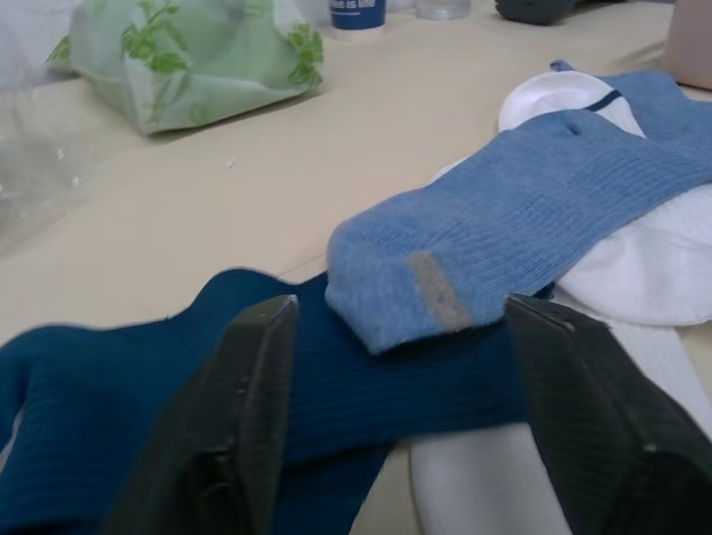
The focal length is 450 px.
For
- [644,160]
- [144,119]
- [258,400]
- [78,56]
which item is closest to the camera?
[258,400]

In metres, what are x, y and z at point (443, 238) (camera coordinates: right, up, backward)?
(0.029, 0.010, -0.153)

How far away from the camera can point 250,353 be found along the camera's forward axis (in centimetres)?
7.0

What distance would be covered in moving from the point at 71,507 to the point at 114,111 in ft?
1.11

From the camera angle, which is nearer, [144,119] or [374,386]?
[374,386]

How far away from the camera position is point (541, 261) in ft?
0.51

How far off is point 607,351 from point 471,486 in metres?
0.06

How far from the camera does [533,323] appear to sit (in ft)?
0.27

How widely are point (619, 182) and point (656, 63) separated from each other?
10.56 inches

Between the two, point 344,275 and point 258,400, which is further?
point 344,275

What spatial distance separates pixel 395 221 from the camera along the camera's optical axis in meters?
0.16

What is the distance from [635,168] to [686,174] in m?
0.02

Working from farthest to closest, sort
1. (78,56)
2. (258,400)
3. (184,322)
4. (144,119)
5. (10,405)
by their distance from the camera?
(78,56)
(144,119)
(184,322)
(10,405)
(258,400)

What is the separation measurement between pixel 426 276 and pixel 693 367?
0.08 m

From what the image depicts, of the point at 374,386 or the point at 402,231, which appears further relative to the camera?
the point at 402,231

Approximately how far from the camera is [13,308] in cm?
17.4

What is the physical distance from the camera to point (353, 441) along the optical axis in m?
0.11

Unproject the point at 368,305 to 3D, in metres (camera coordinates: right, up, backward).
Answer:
(0.004, -0.011, -0.129)

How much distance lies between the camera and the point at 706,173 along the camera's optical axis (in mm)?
192

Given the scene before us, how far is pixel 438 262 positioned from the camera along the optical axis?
13.7cm

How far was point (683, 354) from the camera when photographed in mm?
135

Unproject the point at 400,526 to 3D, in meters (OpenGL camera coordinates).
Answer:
(0.010, -0.060, -0.105)

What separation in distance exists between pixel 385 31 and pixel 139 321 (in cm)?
49.5
